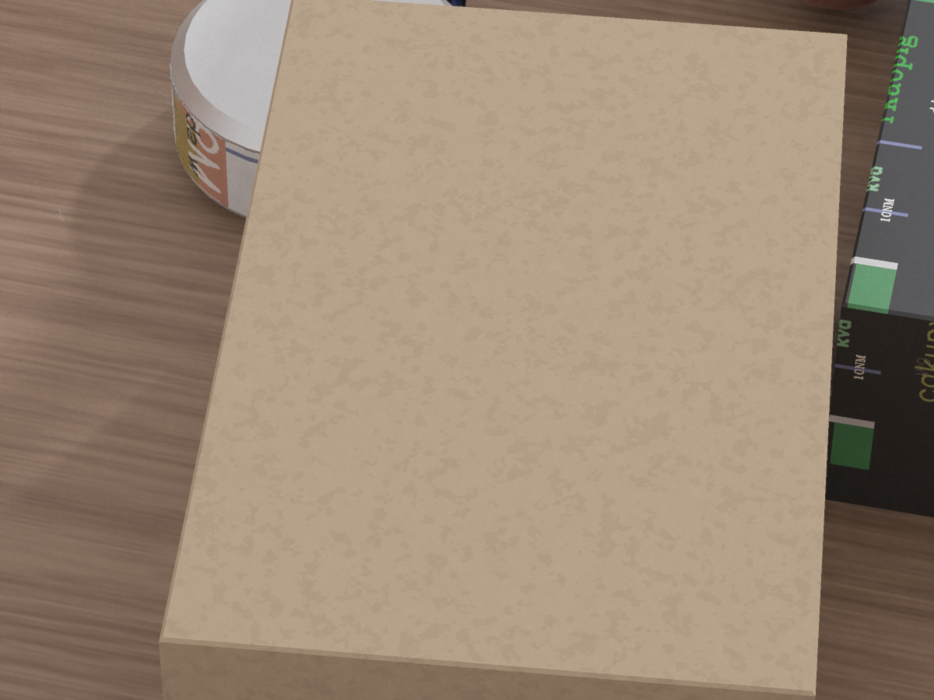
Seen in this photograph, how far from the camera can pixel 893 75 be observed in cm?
100.8

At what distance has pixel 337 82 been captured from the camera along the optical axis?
966 millimetres

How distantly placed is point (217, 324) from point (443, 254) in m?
0.136

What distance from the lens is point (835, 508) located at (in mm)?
996

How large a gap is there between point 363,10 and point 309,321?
11.4cm

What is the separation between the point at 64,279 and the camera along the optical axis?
3.457ft

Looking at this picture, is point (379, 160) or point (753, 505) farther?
point (379, 160)

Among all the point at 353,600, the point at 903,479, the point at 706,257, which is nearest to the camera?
the point at 353,600

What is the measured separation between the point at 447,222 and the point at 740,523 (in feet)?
0.387

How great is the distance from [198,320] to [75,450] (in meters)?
0.057

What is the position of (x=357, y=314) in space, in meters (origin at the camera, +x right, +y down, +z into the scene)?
(-0.026, -0.008, 0.908)

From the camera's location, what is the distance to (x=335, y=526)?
860mm

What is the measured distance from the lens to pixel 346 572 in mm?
851

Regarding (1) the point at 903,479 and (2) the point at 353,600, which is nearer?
(2) the point at 353,600

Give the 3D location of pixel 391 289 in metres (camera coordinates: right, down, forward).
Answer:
(-0.018, -0.014, 0.914)

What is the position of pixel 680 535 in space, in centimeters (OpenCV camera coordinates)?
(4.8, 4.1, 85.9)

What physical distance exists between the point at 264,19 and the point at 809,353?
0.243m

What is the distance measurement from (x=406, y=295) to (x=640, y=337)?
5.7 centimetres

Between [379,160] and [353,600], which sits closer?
[353,600]

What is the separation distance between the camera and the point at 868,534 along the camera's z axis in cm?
99.0

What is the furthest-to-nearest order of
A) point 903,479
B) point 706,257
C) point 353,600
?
point 903,479, point 706,257, point 353,600

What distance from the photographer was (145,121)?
3.607ft

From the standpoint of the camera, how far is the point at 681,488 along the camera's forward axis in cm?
86.9
